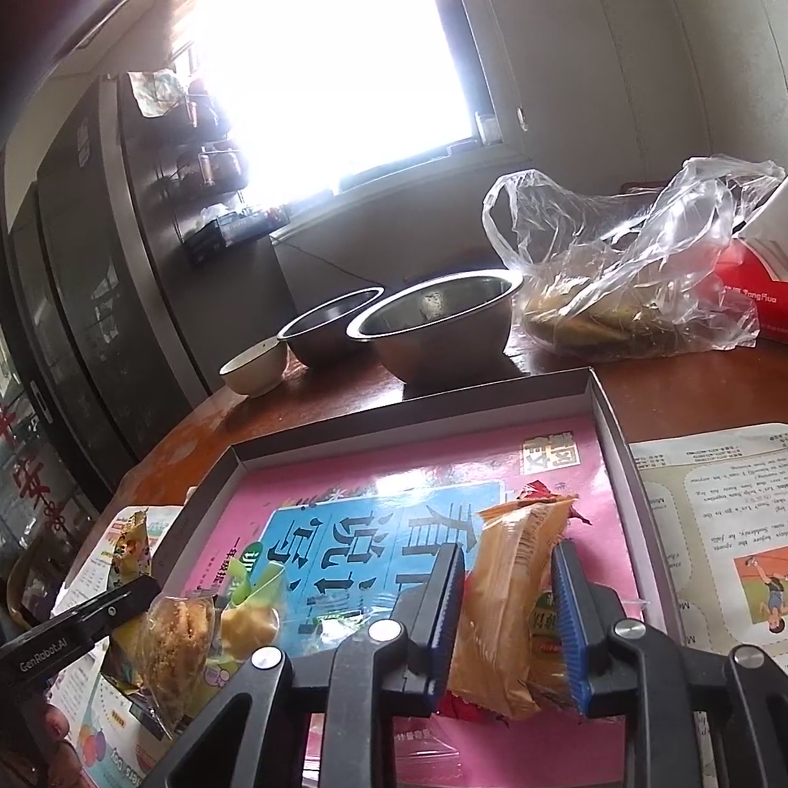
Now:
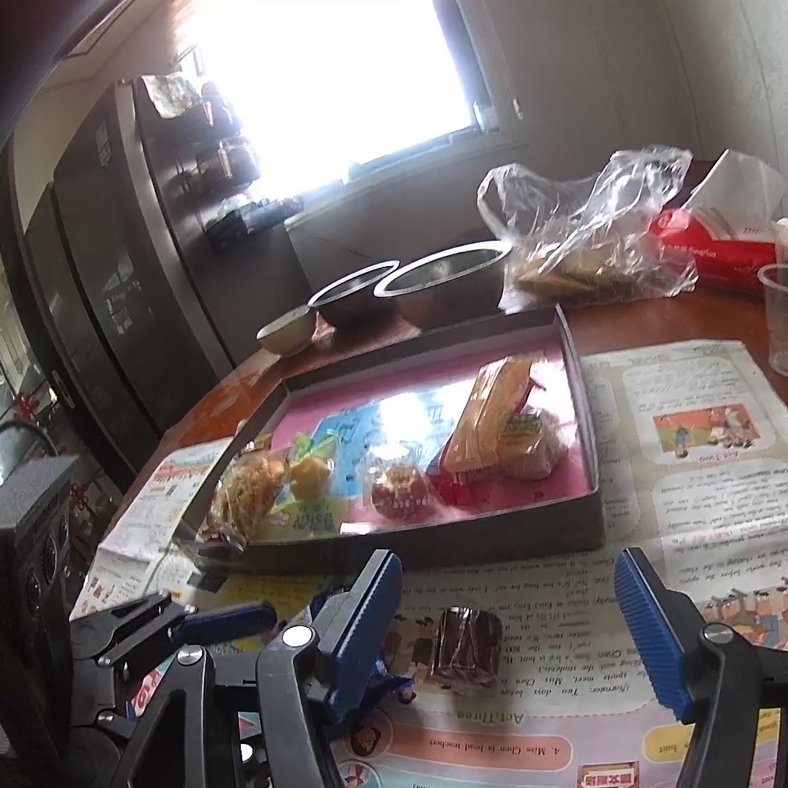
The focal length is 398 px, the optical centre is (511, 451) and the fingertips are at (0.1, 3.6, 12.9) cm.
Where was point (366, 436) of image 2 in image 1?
[327, 556]
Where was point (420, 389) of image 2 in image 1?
[403, 479]
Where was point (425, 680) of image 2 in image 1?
out of view
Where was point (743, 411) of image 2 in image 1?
out of view
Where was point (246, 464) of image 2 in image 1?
[160, 614]
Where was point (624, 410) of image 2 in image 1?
[695, 548]
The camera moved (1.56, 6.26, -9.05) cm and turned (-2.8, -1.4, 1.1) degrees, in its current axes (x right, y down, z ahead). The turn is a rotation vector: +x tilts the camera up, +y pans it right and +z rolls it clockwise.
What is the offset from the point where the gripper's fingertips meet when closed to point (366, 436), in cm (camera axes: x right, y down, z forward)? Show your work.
In image 1: (327, 556)
Lens distortion: too large to triangulate
Depth: about 29.7 cm
Right of the camera: about -11.3 cm
Down from the camera: about -1.2 cm
From the fingertips = (right, down, depth) - fingertips = (-11.3, -1.2, 29.7) - (0.1, 3.6, 12.9) = (-11.4, -4.8, 16.8) cm
Between the fingers? no
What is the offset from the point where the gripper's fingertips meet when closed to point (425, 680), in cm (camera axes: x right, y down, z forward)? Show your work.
In image 1: out of view, so can't triangulate
Depth: about 15.3 cm
Right of the camera: about -3.8 cm
Down from the camera: about 10.2 cm
From the fingertips = (right, down, depth) - fingertips = (-3.8, 10.2, 15.3) - (0.1, 3.6, 12.9) = (-3.9, 6.6, 2.4) cm
Between the fingers? no
